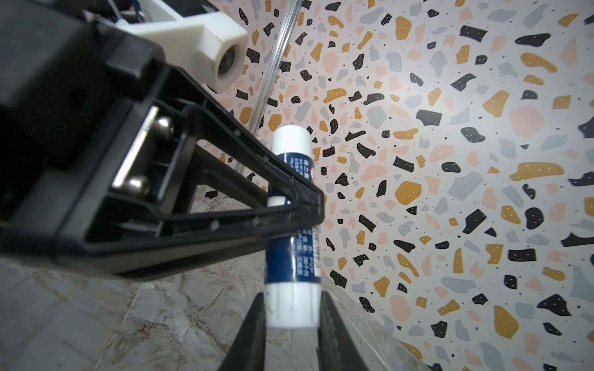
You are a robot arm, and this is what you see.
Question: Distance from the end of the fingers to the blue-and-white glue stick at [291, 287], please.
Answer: Roughly 0.018 m.

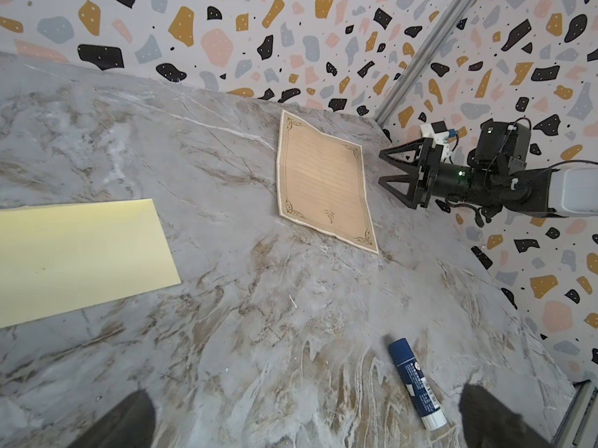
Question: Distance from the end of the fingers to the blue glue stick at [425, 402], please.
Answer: Roughly 0.334 m.

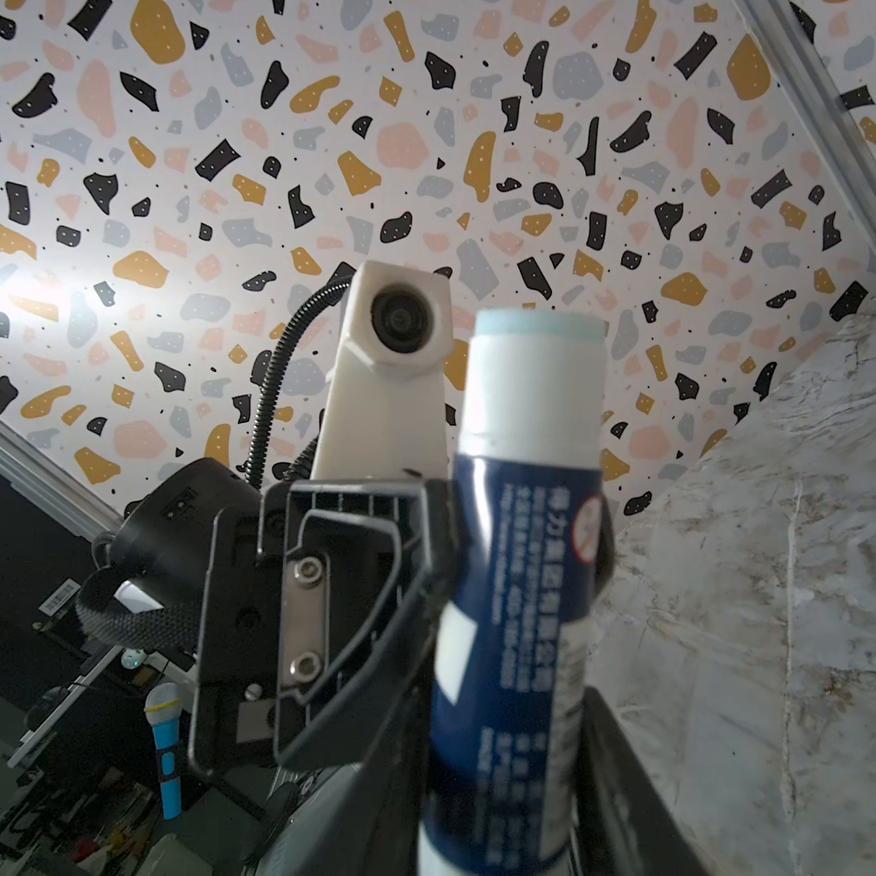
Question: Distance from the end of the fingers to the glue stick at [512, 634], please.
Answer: Roughly 0.030 m.

